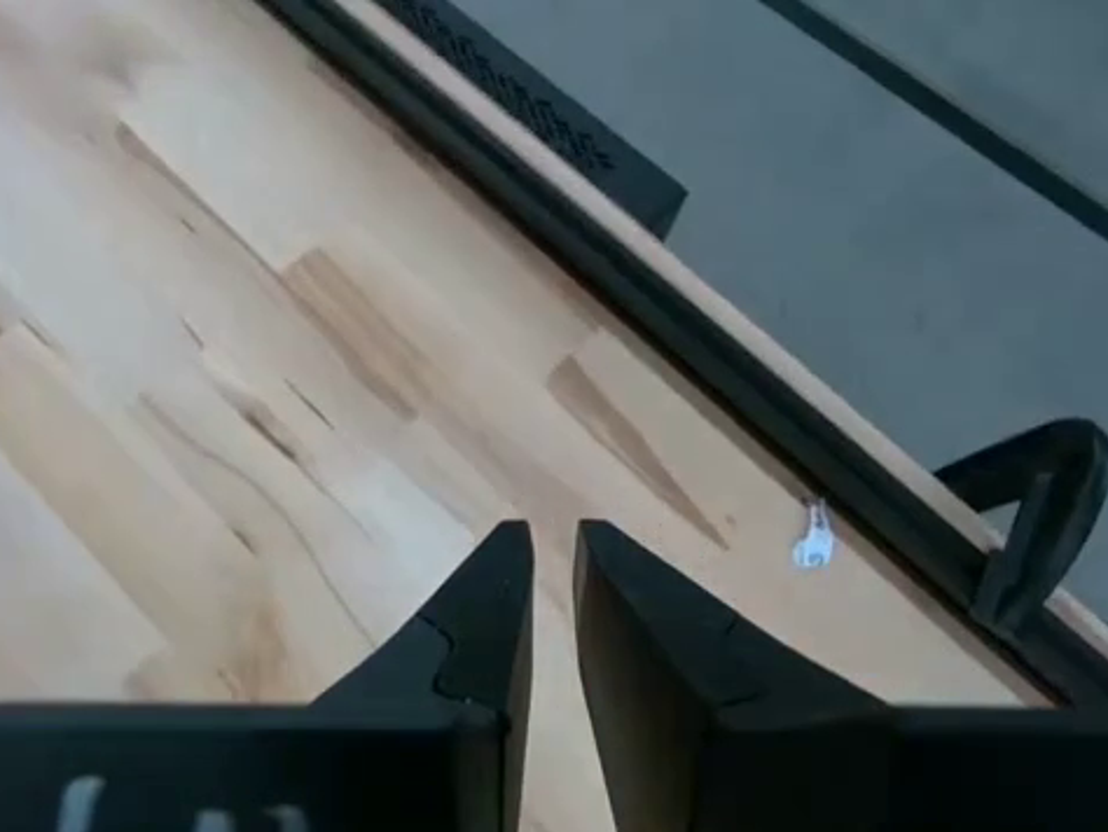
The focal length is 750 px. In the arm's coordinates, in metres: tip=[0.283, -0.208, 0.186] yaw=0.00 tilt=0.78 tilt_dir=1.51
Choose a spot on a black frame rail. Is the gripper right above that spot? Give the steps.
Black frame rail: pixel (646, 290)
Spot straight below the gripper: (486, 675)
Gap right in the image ≈ 0.070 m
Gap up in the image ≈ 0.160 m
Image right, in the arm's axes = (cos(yaw), sin(yaw)) = (cos(0.00), sin(0.00)) = (1.000, 0.000)
Image up, in the arm's axes = (-sin(yaw), cos(yaw)) = (0.000, 1.000)
Move = gap right × image right + gap up × image up = 0.070 × (1.000, 0.000) + 0.160 × (0.000, 1.000) = (0.070, 0.160) m
New position = tip + move = (0.283, -0.208) + (0.070, 0.160) = (0.353, -0.048) m
Length of the move = √(0.070² + 0.160²) = 0.175 m
Lined up (within 0.02 m)? 0.175 ≥ 0.02, so no
